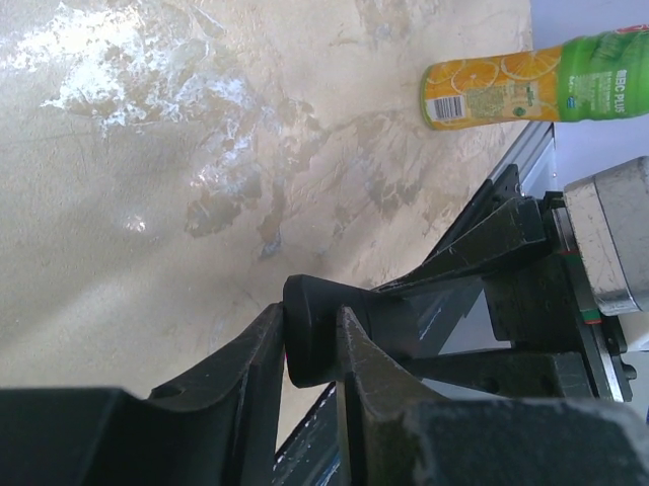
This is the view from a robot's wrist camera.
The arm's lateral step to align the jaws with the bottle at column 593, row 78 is 20 cm right.
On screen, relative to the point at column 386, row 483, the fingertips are higher.
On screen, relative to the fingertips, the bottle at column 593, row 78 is higher.
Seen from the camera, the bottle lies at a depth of 28 cm.
